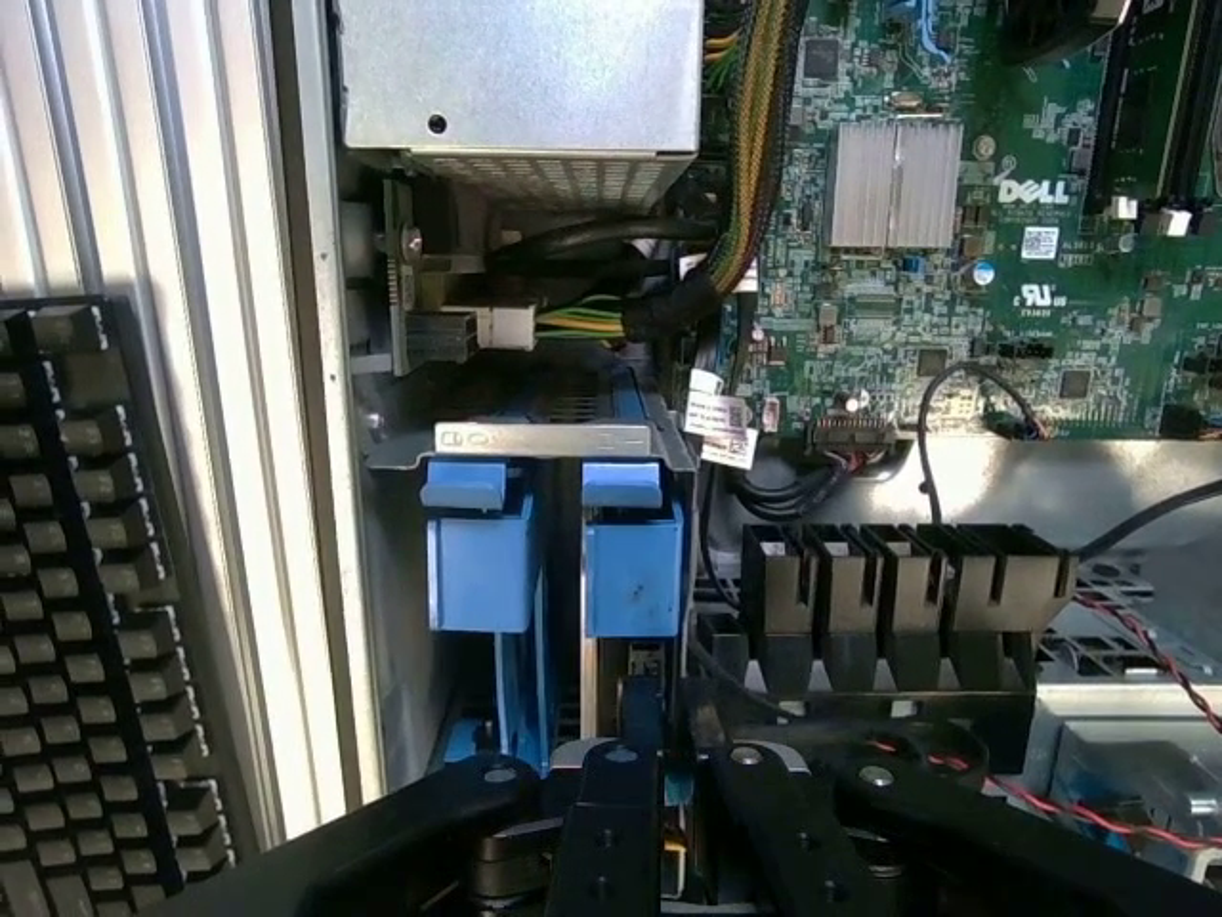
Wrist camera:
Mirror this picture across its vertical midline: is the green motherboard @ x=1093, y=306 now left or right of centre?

left

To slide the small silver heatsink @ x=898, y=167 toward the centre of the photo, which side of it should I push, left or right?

right

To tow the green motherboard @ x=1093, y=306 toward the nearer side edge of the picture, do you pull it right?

yes

